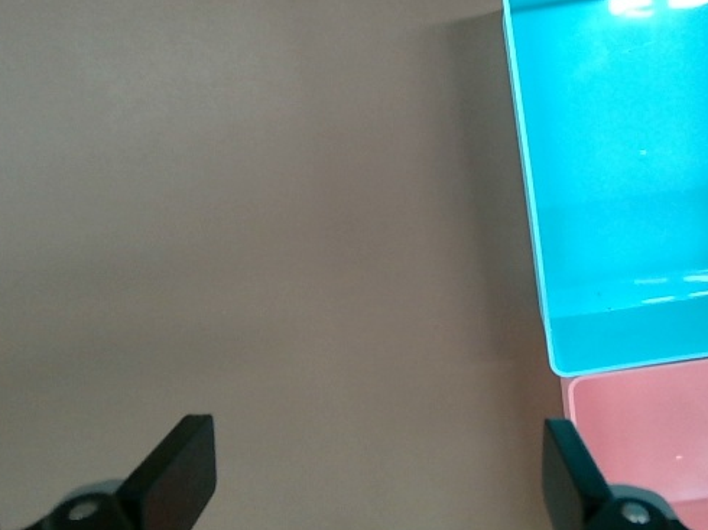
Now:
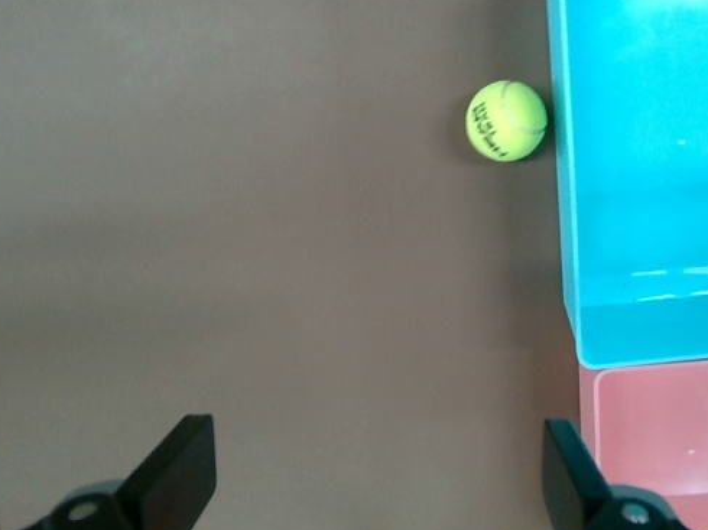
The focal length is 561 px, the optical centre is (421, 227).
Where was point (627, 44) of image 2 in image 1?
[583, 62]
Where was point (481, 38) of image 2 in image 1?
[444, 64]
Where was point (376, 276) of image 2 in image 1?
[357, 297]
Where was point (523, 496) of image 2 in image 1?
[516, 509]
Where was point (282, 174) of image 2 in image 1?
[261, 203]
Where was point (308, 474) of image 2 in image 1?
[302, 497]
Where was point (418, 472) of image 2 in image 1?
[410, 491]
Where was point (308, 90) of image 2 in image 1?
[282, 122]
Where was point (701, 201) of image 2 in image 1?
[667, 208]
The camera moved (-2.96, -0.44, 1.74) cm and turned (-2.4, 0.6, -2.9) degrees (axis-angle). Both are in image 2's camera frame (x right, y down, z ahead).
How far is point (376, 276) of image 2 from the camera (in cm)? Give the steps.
Same point in image 1: (357, 297)
Lens distortion: small
With the camera's turn undone = (357, 297) rotated by (2.4, -0.6, 2.9) degrees = (348, 270)
Parallax in x = 348 − 376 = -28 px
Pixels from centre = 348 − 421 = -73 px
Depth = (focal length × move right − pixels from centre × move ahead) ÷ parallax = (561 × (-2.96) − (-73) × 1.74) ÷ (-28) = (-1660.56 − (-127.02)) ÷ (-28) = -1533.54 ÷ (-28) = 54.8 cm
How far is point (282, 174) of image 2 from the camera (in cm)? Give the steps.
Same point in image 1: (261, 203)
Lens distortion: small
With the camera's turn undone = (261, 203) rotated by (2.4, -0.6, 2.9) degrees = (256, 171)
Parallax in x = 256 − 282 = -26 px
Pixels from centre = 256 − 421 = -165 px
Depth = (focal length × move right − pixels from centre × move ahead) ÷ parallax = (561 × (-2.96) − (-165) × 1.74) ÷ (-26) = (-1660.56 − (-287.1)) ÷ (-26) = -1373.46 ÷ (-26) = 52.8 cm
